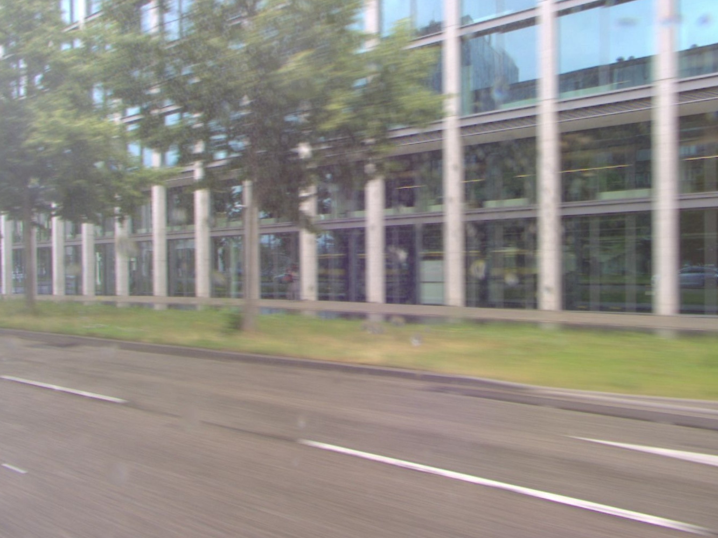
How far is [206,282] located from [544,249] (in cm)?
1839

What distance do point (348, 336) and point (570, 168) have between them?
14338mm

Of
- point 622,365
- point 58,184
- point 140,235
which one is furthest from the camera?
point 140,235

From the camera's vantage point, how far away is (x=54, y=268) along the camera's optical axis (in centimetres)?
4486

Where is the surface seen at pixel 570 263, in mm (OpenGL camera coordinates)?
(8839, 228, -21808)

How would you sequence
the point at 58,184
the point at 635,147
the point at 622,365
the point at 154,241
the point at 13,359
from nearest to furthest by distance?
1. the point at 622,365
2. the point at 13,359
3. the point at 58,184
4. the point at 635,147
5. the point at 154,241

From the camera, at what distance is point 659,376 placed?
23.9 ft

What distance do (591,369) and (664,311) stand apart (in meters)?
11.1

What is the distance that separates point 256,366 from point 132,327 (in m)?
5.95

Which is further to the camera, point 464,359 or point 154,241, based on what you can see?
point 154,241

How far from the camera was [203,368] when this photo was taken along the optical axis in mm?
8543

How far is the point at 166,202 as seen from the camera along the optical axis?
3170cm

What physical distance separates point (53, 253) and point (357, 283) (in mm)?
23246

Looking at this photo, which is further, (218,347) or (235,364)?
(218,347)

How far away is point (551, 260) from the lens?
18.9 metres

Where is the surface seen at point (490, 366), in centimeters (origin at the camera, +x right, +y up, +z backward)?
(208, -147, -825)

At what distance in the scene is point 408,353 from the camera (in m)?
9.16

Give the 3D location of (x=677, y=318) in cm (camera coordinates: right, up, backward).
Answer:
(1021, -151, -1662)

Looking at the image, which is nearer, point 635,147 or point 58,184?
point 58,184

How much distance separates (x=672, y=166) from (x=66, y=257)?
40.2 meters

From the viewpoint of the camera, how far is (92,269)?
117ft

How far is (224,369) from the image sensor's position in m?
8.59

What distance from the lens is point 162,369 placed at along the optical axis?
28.0 feet
